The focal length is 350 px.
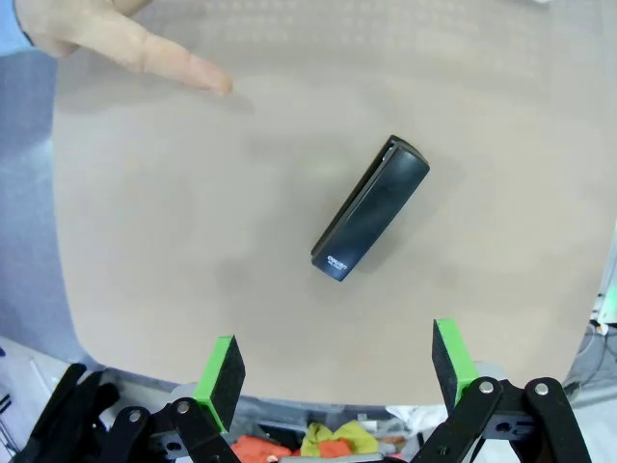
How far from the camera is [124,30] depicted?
0.138m

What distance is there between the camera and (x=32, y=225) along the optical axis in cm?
133.7

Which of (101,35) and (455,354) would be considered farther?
(101,35)

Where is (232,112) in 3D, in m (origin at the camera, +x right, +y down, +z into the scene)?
(-0.064, -0.104, 0.273)

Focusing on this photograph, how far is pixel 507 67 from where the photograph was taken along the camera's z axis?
246mm

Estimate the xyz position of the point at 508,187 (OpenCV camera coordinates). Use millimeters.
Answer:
(176, -44, 274)

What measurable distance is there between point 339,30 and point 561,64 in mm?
213

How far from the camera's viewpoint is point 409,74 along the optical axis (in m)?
0.257

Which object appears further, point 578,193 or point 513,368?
point 513,368

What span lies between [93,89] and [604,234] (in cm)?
54.1

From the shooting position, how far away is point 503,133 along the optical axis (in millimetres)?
262

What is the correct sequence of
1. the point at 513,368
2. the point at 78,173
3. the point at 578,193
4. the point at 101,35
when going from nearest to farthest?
the point at 101,35, the point at 578,193, the point at 78,173, the point at 513,368

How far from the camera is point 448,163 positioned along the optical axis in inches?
10.76

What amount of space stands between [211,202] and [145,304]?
0.437 ft

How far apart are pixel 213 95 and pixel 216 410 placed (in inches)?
9.73

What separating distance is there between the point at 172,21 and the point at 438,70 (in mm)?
235

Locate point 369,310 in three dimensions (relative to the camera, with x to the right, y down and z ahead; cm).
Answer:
(5.4, 6.7, 31.2)

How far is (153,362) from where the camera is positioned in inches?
13.58

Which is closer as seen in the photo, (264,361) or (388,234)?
(388,234)

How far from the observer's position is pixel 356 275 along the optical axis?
0.996ft

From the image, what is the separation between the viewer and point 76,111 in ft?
0.910

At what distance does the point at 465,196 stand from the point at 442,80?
0.100 m

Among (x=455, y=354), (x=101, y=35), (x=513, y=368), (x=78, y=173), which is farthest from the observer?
(x=513, y=368)
